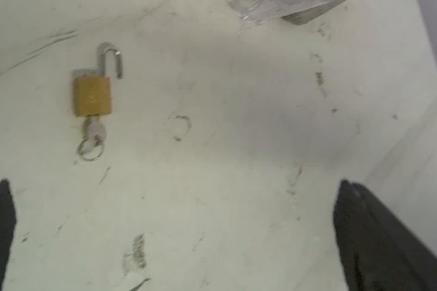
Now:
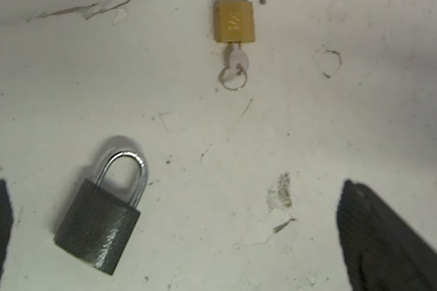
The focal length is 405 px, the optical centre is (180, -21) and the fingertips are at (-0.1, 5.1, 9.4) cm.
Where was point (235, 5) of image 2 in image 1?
[94, 81]
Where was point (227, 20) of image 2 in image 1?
[86, 95]
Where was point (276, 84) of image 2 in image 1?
[132, 151]
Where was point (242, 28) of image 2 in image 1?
[100, 102]
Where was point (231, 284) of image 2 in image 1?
out of view
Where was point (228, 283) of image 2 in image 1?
out of view
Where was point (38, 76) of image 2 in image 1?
out of view
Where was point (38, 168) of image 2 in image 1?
out of view
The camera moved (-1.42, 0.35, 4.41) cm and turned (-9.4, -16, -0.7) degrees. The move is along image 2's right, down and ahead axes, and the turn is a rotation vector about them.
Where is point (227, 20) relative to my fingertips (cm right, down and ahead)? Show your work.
Same point in image 1: (86, 95)
Lens distortion: small
With the camera's turn undone = (86, 95) rotated by (9.4, 16, 0.7) degrees = (201, 23)
Disparity in x = 201 - 227 = -26 px
Pixels from centre = 201 - 180 = 21 px
Depth = (focal length * move right - pixels from centre * move ahead) / disparity = (405 * (-1.42) - 21 * 4.41) / (-26) = (-575.1 - 92.61) / (-26) = -667.71 / (-26) = 25.7 cm
Right of the camera = (x - centre x) * depth / focal length = (227 - 180) * 25.7 / 405 = 3.0 cm
Down from the camera = (y - centre y) * depth / focal length = (20 - (-21)) * 25.7 / 405 = 2.6 cm
From the fingertips = (right, down, depth) - fingertips = (3.0, 2.6, 25.7) - (-0.1, 5.1, 9.4) = (3.1, -2.5, 16.3) cm
Would the fingertips close on that exact spot? no
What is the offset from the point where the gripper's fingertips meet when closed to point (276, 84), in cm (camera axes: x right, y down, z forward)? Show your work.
Same point in image 1: (132, 151)
Lens distortion: small
With the camera's turn undone = (132, 151) rotated by (9.4, 16, 0.7) degrees = (244, 78)
Disparity in x = 244 - 276 = -32 px
Pixels from centre = 244 - 180 = 64 px
Depth = (focal length * move right - pixels from centre * move ahead) / disparity = (405 * (-1.42) - 64 * 4.41) / (-32) = (-575.1 - 282.24) / (-32) = -857.34 / (-32) = 26.8 cm
Right of the camera ≈ 6.4 cm
Down from the camera ≈ 6.5 cm
From the fingertips = (right, down, depth) - fingertips = (6.4, 6.5, 26.8) - (-0.1, 5.1, 9.4) = (6.5, 1.4, 17.4) cm
Would the fingertips close on that exact spot? no
